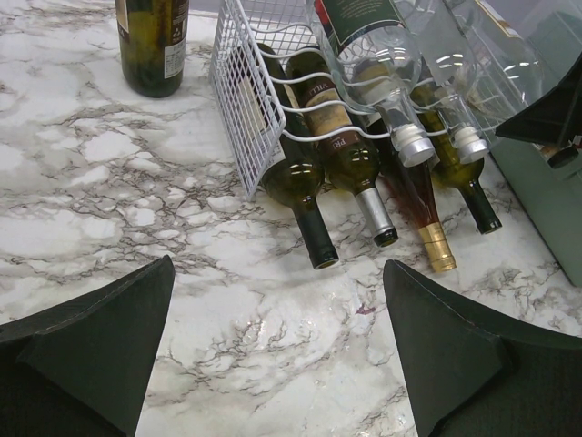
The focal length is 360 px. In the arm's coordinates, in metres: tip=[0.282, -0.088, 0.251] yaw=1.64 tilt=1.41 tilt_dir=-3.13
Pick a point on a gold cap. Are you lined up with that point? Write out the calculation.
Gold cap: at (441, 257)
Where the gripper would land, going straight down: (210, 360)
Offset right in the image ≈ 0.274 m
Offset up in the image ≈ 0.133 m
Image right, in the arm's axes = (cos(yaw), sin(yaw)) = (cos(1.64), sin(1.64)) = (-0.069, 0.998)
Image up, in the arm's axes = (-sin(yaw), cos(yaw)) = (-0.998, -0.069)
Move = offset right × image right + offset up × image up = 0.274 × (-0.069, 0.998) + 0.133 × (-0.998, -0.069) = (-0.152, 0.264) m
Target = tip + move = (0.282, -0.088) + (-0.152, 0.264) = (0.130, 0.176) m
Length of the move = √((-0.152)² + 0.264²) = 0.305 m
Lined up (within 0.02 m)? 0.305 ≥ 0.02, so no
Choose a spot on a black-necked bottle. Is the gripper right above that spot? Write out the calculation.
Black-necked bottle: at (150, 25)
Where the gripper would land, going straight down: (210, 360)
Offset right in the image ≈ -0.112 m
Offset up in the image ≈ 0.306 m
Image right, in the arm's axes = (cos(yaw), sin(yaw)) = (cos(1.64), sin(1.64)) = (-0.069, 0.998)
Image up, in the arm's axes = (-sin(yaw), cos(yaw)) = (-0.998, -0.069)
Move = offset right × image right + offset up × image up = -0.112 × (-0.069, 0.998) + 0.306 × (-0.998, -0.069) = (-0.298, -0.133) m
Target = tip + move = (0.282, -0.088) + (-0.298, -0.133) = (-0.016, -0.221) m
Length of the move = √((-0.298)² + (-0.133)²) = 0.326 m
Lined up (within 0.02 m)? 0.326 ≥ 0.02, so no
